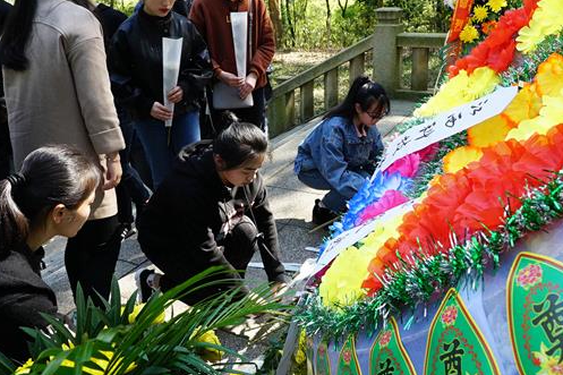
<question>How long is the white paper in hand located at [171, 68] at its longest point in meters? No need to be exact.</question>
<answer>0.4 m</answer>
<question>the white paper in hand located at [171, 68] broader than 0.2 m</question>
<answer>no</answer>
